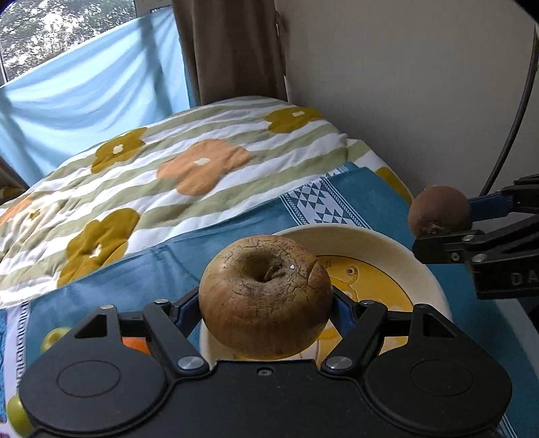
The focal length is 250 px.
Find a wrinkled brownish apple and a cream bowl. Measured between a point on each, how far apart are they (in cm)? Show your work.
Wrinkled brownish apple: at (265, 313), depth: about 10.2 cm
Cream bowl: at (398, 249), depth: about 20.6 cm
Offset in the image plane: about 12.2 cm
Depth offset = 20.6 - 10.2 = 10.4 cm
Distance = sqrt(offset in the image plane^2 + depth offset^2) = sqrt(12.2^2 + 10.4^2) = 16.0 cm
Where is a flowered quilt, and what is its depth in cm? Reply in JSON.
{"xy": [185, 161], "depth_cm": 74.2}
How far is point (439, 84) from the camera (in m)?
0.49
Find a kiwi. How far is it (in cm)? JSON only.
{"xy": [440, 210], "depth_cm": 13.0}
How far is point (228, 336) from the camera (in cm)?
10.6
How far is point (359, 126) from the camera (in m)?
0.90
